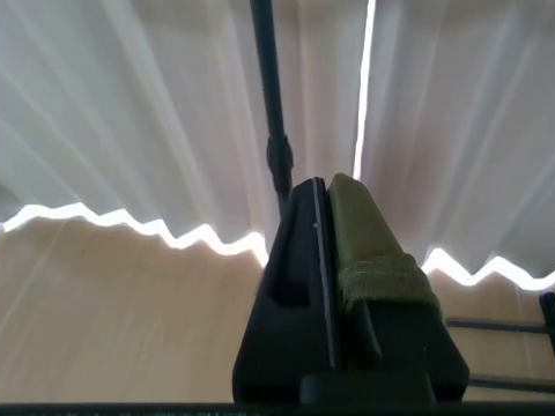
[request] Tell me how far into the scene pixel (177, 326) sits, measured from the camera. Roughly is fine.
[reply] 1.2 m
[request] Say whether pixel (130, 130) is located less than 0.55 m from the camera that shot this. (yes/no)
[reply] no
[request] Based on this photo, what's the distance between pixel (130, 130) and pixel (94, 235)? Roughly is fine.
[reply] 0.7 m
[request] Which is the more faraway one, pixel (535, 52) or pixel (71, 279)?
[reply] pixel (71, 279)
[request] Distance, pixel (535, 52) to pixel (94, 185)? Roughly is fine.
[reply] 1.2 m
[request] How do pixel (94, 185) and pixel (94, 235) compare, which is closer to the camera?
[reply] pixel (94, 185)
